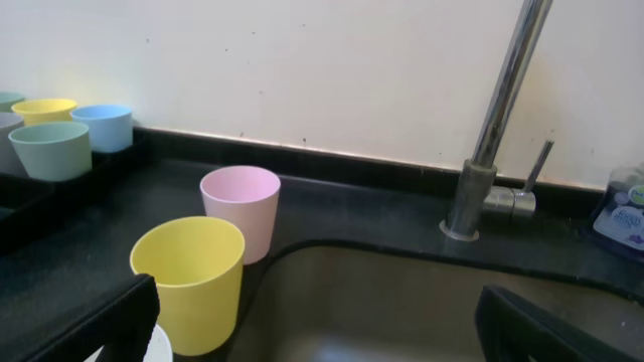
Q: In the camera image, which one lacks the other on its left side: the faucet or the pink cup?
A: The pink cup.
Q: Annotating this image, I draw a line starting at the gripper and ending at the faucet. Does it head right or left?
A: Right.
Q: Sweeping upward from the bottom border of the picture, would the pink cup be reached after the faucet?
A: No.
